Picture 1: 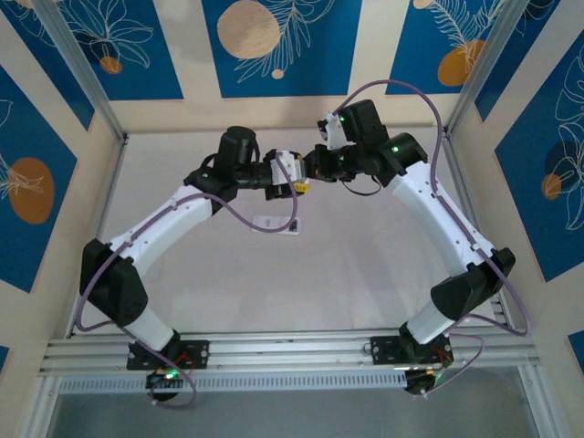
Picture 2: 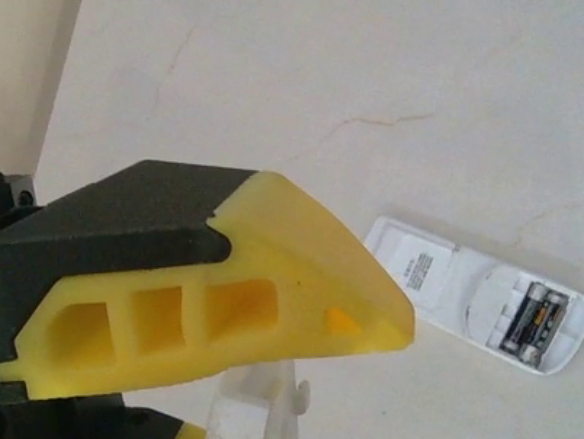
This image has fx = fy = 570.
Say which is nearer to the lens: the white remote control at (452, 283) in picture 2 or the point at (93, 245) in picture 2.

point at (93, 245) in picture 2

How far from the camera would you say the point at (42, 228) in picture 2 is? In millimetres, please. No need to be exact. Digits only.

80

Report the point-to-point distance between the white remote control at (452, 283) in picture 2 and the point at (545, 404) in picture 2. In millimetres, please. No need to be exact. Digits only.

89

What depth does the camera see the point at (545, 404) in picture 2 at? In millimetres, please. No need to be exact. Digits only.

347

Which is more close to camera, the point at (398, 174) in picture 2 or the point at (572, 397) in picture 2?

point at (572, 397) in picture 2

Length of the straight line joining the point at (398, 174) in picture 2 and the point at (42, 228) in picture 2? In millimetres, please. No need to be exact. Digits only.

365

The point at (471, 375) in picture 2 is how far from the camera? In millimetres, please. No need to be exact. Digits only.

372

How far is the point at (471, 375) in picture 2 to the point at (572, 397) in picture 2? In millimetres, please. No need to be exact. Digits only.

57

